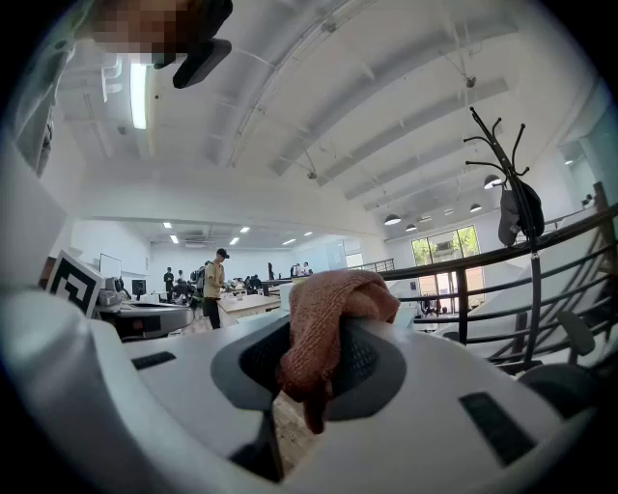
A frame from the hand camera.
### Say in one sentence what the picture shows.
The picture shows a reddish-brown cloth held at a gripper in a large white indoor workspace with people in the background.

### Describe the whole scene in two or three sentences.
A fisheye view looks out over a bright, white-walled open workspace with a beamed ceiling, where a reddish-brown cloth is draped over the dark part of a gripper in the foreground. A person in a dark cap stands to the left near some tables, with more people and equipment farther back. On the right, a dark coat stand with something hanging from it stands beside a curved black railing, and a window lets in daylight behind.

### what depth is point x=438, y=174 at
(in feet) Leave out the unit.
11.4

